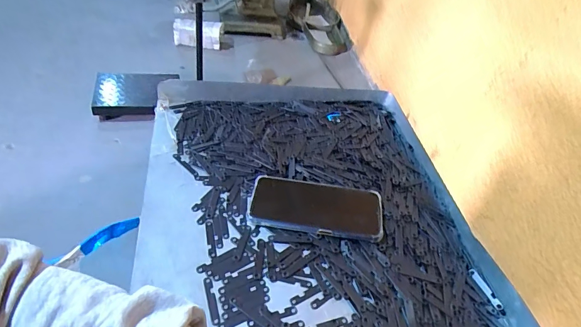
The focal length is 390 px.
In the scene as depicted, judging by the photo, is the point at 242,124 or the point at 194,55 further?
the point at 194,55

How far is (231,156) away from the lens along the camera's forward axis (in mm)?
557

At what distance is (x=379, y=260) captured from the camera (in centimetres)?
45.4

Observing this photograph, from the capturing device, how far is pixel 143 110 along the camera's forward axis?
173.3 cm

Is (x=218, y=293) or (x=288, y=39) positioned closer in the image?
(x=218, y=293)

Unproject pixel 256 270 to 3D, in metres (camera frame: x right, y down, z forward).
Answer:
(-0.037, 0.117, 0.427)

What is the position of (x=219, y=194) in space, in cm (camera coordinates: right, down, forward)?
(-9.1, 4.0, 50.2)

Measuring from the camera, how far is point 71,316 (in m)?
0.277

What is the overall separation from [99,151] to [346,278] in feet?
5.262

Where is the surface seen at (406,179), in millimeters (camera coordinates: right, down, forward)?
(165, 23, 553)

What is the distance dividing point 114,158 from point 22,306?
150.1 centimetres

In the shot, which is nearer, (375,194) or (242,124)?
(375,194)

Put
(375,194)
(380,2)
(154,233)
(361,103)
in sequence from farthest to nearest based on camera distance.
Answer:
(380,2)
(361,103)
(375,194)
(154,233)

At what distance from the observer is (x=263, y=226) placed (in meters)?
0.471

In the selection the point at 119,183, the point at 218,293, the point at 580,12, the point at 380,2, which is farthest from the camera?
the point at 380,2

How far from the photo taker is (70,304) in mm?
286

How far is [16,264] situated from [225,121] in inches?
14.11

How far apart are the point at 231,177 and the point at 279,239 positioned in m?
0.118

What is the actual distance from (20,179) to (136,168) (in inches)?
19.10

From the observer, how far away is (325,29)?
9.066 ft

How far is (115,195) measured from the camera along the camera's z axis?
63.08 inches

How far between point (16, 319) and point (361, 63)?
2454 mm

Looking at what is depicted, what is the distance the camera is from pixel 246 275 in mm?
421
